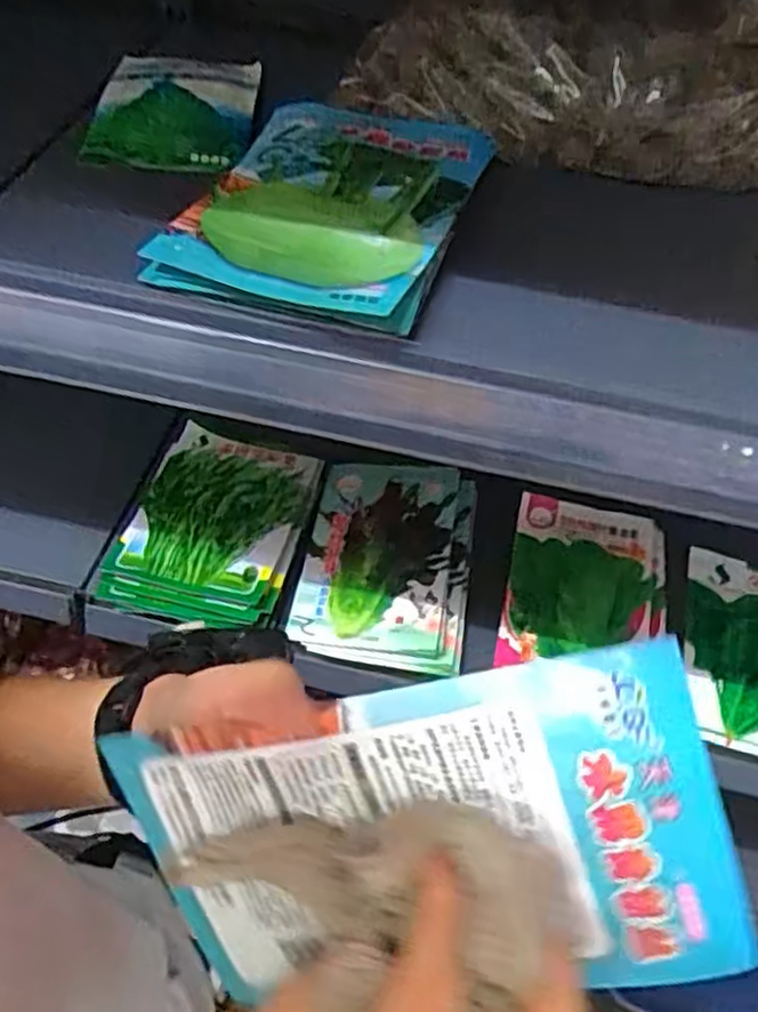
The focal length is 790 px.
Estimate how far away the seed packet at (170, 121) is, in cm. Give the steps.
Opposite edges: (94, 110), (252, 119)
Actual span ≈ 10.3 cm
Span in pixels = √((252 - 94)² + (119 - 110)²) = 158 px
Distance from the camera = focal length · actual span / span in pixels = 790 · 10.3 / 158 = 51.5 cm
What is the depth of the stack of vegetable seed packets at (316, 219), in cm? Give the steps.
Opposite edges: (138, 250), (421, 308)
Actual span ≈ 15.9 cm
Span in pixels = √((421 - 138)² + (308 - 250)²) = 289 px
Distance from the camera = focal length · actual span / span in pixels = 790 · 15.9 / 289 = 43.5 cm
